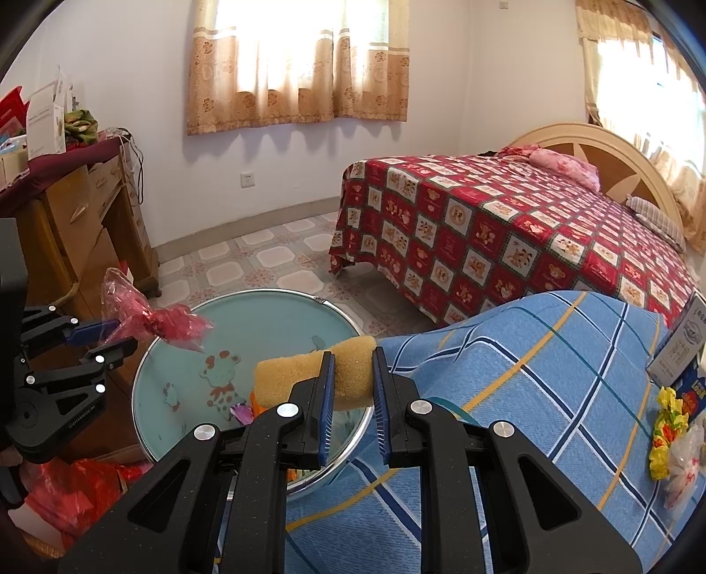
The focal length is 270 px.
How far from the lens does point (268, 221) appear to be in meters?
1.734

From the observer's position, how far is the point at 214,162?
1302mm

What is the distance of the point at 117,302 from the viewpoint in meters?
0.166

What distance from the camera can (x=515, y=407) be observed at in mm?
167

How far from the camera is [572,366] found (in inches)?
7.67

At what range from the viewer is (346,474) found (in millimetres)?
175

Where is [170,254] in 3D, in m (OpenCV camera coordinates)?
(-1.099, -0.217, 1.412)

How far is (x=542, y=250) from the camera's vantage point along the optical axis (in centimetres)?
49.3

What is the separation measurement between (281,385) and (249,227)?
170.9cm

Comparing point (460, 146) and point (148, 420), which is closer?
point (148, 420)

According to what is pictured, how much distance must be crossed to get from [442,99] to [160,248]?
100.76 inches

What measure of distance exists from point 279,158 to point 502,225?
4.682 ft

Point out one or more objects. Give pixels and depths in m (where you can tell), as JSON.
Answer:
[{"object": "printed box", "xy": [680, 353]}, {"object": "basin", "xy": [274, 327], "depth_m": 0.315}, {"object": "yellow wrapper", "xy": [669, 424]}, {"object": "red patterned cover", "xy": [508, 221], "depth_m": 0.548}, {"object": "blue plaid cloth", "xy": [530, 398], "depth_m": 0.173}, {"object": "red bag", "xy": [80, 481]}]

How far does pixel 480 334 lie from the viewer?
0.804ft

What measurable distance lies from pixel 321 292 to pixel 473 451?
1.193 m

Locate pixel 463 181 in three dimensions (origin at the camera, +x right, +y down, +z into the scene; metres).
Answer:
(0.359, -0.339, 0.751)

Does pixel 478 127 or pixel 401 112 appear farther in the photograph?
pixel 478 127

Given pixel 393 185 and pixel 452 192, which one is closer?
pixel 452 192
